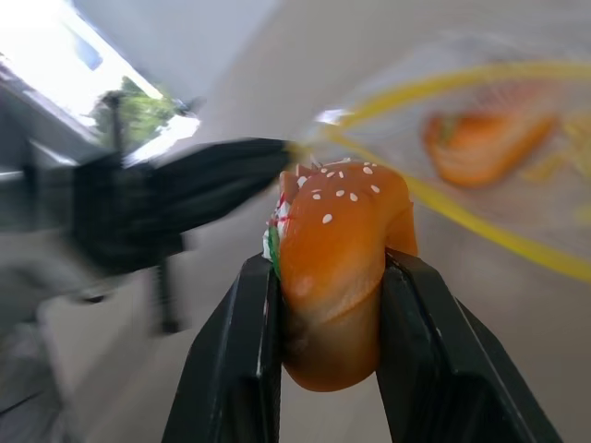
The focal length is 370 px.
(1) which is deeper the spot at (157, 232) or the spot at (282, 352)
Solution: the spot at (157, 232)
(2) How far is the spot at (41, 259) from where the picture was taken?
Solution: roughly 172 millimetres
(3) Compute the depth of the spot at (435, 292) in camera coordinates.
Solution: roughly 67 millimetres
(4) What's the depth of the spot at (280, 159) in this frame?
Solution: roughly 181 millimetres
